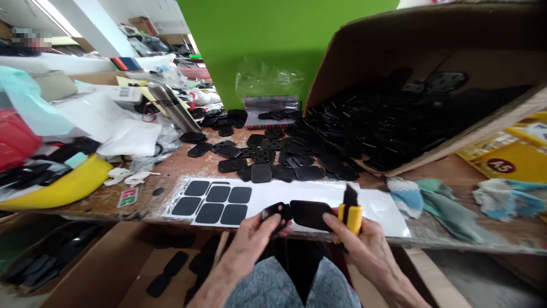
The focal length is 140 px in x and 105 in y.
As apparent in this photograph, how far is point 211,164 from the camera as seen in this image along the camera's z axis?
452mm

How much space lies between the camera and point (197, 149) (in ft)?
1.65

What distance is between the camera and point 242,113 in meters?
0.64

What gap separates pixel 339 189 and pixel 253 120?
0.47 metres

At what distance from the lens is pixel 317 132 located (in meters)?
0.47

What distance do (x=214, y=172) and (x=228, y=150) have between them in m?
0.11

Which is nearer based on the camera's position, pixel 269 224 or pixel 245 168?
pixel 269 224

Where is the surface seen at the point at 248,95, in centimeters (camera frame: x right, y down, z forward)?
(-10.6, -33.1, 57.4)

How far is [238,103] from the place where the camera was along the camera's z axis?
0.61 meters

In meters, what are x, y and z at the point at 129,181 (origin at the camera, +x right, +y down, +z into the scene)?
(-0.416, 0.103, 0.402)

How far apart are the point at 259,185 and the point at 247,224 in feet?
0.53

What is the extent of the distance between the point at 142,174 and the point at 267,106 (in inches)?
22.24

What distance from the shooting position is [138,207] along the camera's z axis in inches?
13.96

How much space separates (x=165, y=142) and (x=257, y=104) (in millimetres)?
417

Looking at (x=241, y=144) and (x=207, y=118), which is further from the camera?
(x=207, y=118)

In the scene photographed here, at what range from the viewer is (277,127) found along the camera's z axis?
0.58 metres

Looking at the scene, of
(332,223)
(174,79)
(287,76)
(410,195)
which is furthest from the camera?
(174,79)

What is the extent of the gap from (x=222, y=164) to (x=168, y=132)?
0.32 m

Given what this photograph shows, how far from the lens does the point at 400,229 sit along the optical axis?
0.937 ft

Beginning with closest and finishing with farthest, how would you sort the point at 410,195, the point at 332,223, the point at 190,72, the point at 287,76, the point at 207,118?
1. the point at 332,223
2. the point at 410,195
3. the point at 287,76
4. the point at 207,118
5. the point at 190,72

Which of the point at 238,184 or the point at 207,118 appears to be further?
the point at 207,118

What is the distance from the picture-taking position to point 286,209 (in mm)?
260

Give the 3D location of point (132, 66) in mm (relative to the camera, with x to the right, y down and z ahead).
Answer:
(-839, -694, 812)
